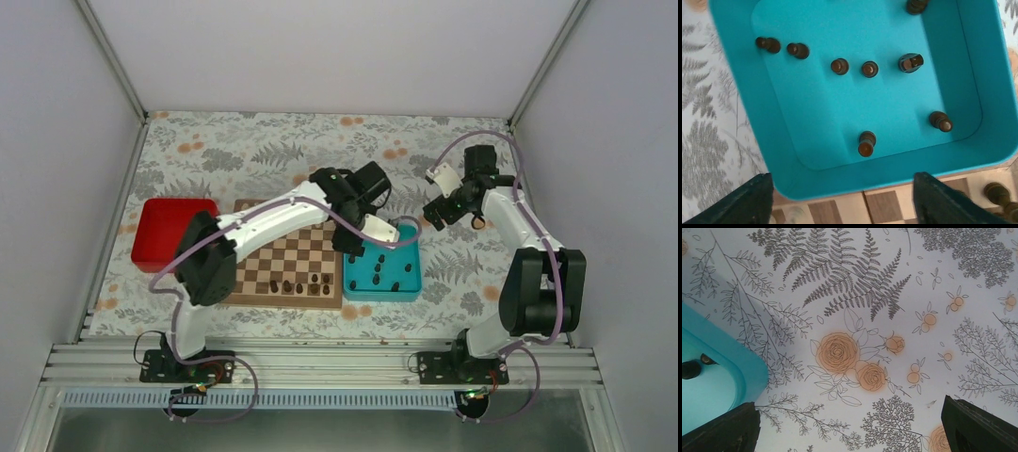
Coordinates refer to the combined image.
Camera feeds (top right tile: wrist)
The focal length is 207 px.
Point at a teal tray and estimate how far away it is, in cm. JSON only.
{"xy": [901, 167], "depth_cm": 17.0}
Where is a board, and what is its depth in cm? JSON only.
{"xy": [883, 204], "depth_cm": 19.0}
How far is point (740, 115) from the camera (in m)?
0.233
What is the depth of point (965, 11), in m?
0.158
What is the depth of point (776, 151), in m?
0.187
